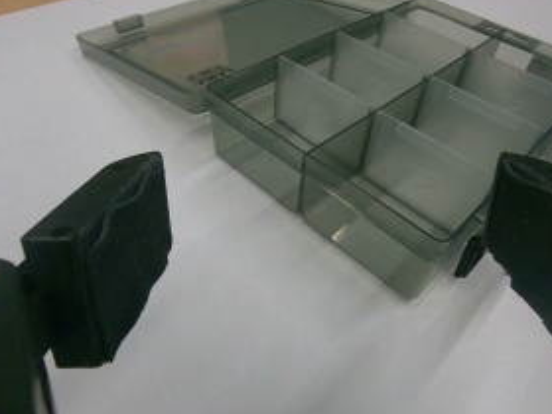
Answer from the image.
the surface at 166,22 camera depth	33.1 centimeters.
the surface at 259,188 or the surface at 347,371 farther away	The surface at 259,188.
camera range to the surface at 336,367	15.6 centimeters.
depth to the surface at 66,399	14.6 centimeters.
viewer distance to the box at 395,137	19.5 centimeters.
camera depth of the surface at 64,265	6.9 centimeters.
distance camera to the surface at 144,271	8.9 centimeters.
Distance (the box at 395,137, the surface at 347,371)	10.5 centimeters.
